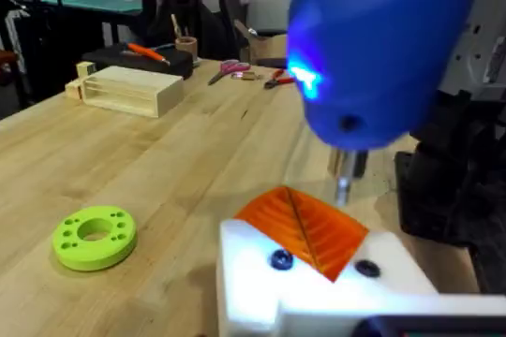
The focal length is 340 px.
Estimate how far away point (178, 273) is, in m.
0.353
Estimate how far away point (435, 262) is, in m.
0.371
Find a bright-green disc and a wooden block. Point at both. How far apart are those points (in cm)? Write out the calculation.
Bright-green disc: pixel (95, 238), depth: about 39.0 cm
Wooden block: pixel (127, 89), depth: about 68.4 cm
Gap across the image: about 24.3 cm
Depth gap = 68.4 - 39.0 = 29.4 cm
Distance = sqrt(gap across the image^2 + depth gap^2) = sqrt(24.3^2 + 29.4^2) = 38.1 cm
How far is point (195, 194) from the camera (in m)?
0.467
